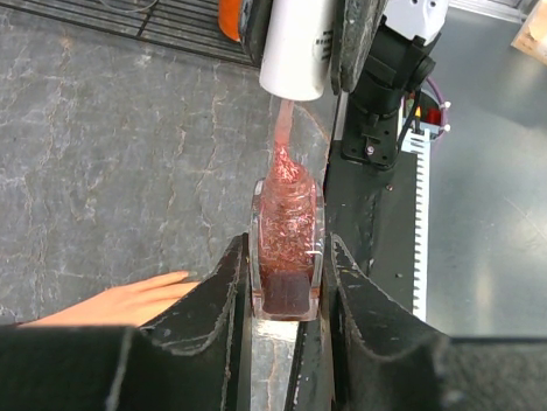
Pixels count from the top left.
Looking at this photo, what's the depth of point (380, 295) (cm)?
10.5

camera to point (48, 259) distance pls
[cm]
47.3

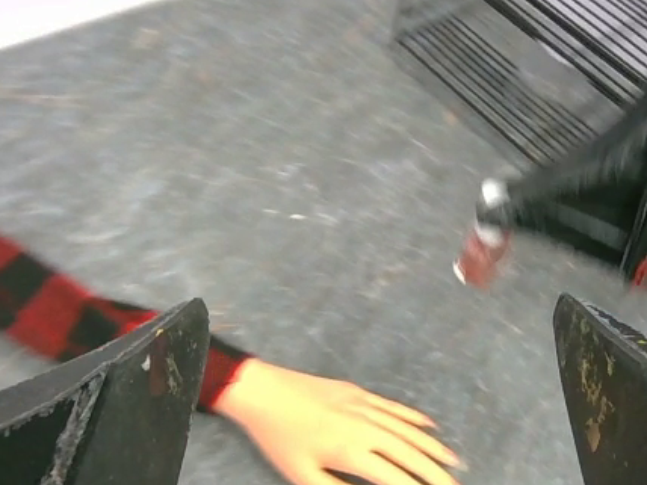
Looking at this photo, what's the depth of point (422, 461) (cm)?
44.3

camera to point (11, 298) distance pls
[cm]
45.8

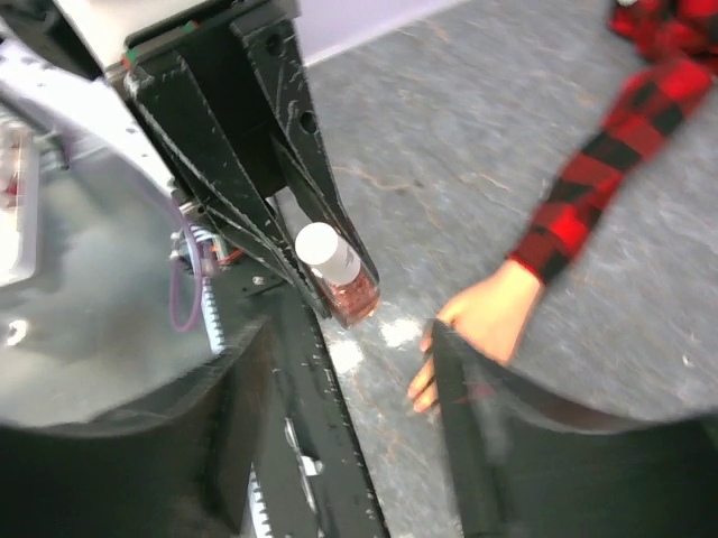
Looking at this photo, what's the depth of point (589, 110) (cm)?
58.0

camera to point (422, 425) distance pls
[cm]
47.4

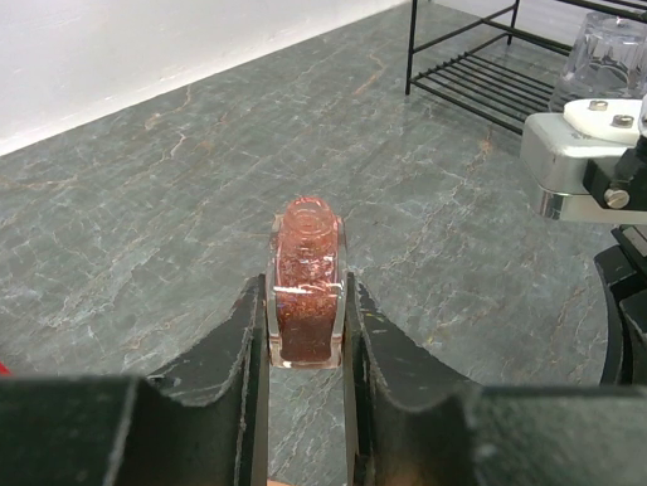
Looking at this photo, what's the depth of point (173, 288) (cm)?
37.0

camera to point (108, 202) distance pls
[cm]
44.8

